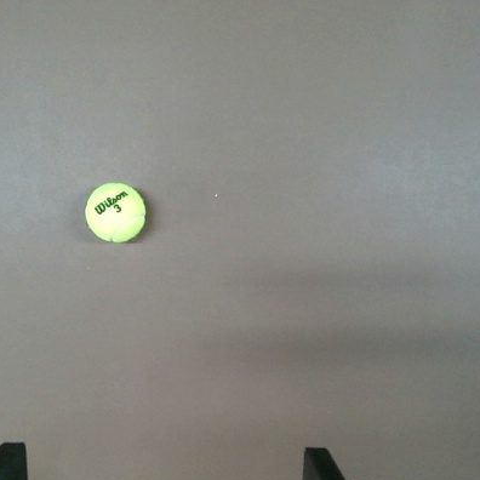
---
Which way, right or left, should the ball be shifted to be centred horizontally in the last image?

Right

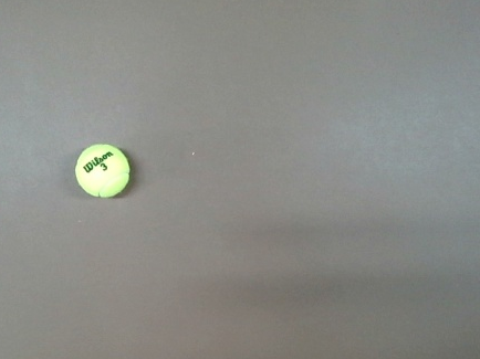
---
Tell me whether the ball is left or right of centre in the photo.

Left

